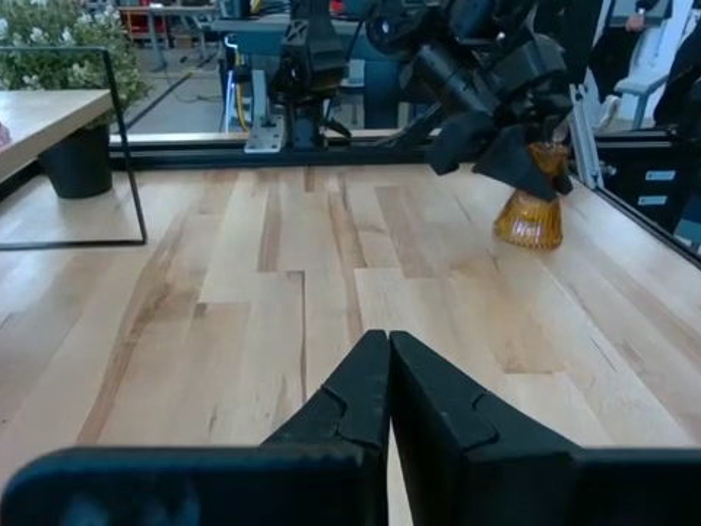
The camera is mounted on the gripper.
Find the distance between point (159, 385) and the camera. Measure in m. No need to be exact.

0.31 m.

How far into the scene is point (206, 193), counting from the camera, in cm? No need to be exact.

58 cm.

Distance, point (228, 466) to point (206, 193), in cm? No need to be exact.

58 cm.

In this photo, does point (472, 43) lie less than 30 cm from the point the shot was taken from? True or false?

False.

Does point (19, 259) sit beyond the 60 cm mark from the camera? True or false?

False.

